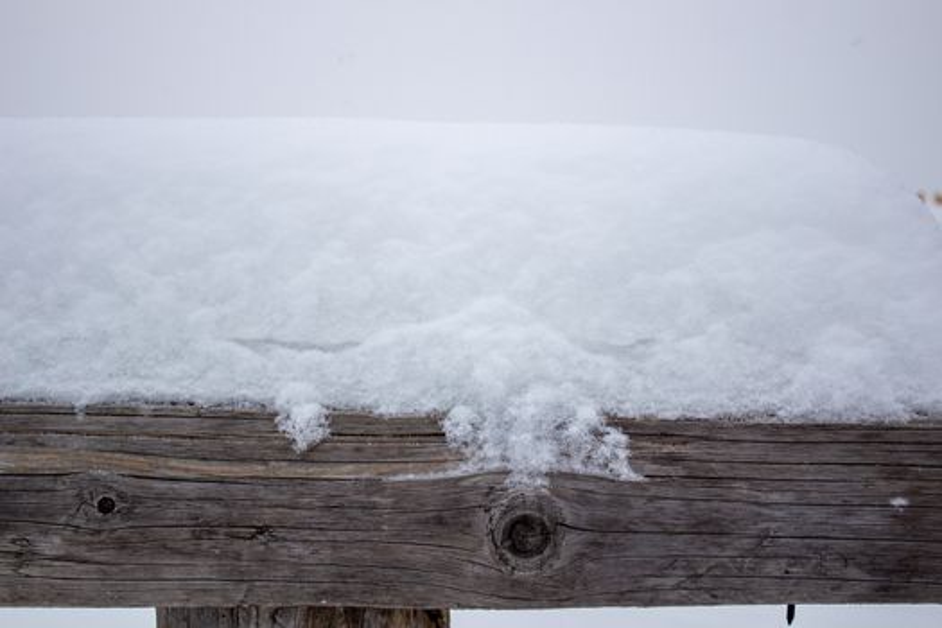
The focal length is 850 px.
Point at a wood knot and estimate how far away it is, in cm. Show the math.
Location: (526, 533)
Endpoints: (524, 494), (526, 573)
Span in pixels = √((526 - 524)² + (573 - 494)²) = 79 px
Real span ≈ 3.8 cm
Distance from the camera = focal length · real span / span in pixels = 850 · 3.8 / 79 = 40.9 cm
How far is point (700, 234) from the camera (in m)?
0.46
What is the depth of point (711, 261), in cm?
44.9
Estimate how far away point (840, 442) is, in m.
0.41
